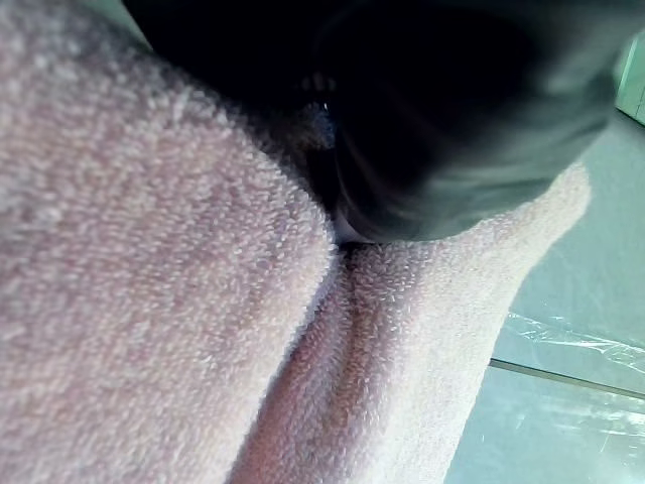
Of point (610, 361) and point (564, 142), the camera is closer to point (564, 142).
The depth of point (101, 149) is 0.09 meters.
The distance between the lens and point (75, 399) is 0.09 meters.
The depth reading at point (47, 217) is 0.08 meters.
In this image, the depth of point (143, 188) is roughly 0.09 meters.
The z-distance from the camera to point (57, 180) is 0.08 meters.
